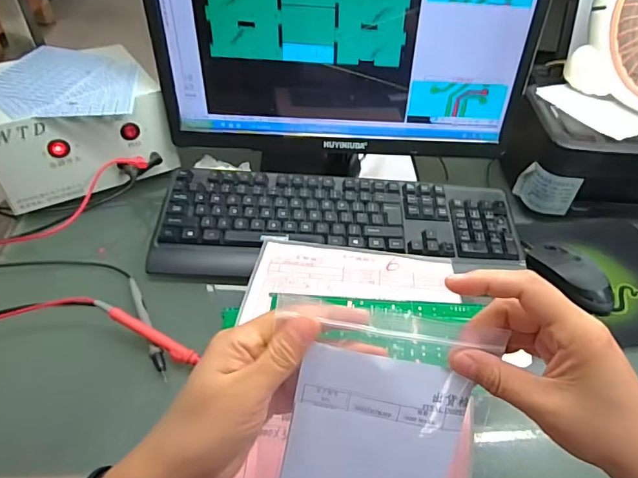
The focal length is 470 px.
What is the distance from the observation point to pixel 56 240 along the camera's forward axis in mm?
628

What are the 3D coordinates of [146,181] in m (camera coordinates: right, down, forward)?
(-0.228, -0.074, 0.665)

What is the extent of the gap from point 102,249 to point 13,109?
0.656 feet

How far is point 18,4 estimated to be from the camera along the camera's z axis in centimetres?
63.5

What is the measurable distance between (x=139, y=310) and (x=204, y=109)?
25.9cm

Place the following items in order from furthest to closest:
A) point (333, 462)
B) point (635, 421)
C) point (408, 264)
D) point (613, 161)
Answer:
1. point (613, 161)
2. point (408, 264)
3. point (333, 462)
4. point (635, 421)

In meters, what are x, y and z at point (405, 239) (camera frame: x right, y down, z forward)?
(0.106, 0.002, 0.557)

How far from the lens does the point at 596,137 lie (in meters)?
0.574

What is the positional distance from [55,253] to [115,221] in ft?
0.271

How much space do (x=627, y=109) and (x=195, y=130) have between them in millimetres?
573

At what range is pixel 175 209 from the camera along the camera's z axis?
1.883 feet

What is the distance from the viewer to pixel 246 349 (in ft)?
0.865

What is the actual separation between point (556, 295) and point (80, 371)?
46.1 centimetres

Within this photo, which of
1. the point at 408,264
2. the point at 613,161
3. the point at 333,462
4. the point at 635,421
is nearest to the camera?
the point at 635,421

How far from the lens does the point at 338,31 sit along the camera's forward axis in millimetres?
550

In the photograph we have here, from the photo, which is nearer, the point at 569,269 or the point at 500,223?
the point at 569,269

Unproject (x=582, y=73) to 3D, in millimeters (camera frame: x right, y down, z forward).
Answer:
(365, -225, 637)

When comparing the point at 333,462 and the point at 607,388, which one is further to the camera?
the point at 333,462

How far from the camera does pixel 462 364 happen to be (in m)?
0.258

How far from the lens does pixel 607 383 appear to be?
0.219 meters

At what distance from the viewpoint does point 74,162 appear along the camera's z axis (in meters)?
0.597

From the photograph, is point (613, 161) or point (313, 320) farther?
point (613, 161)

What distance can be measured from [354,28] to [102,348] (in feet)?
1.460
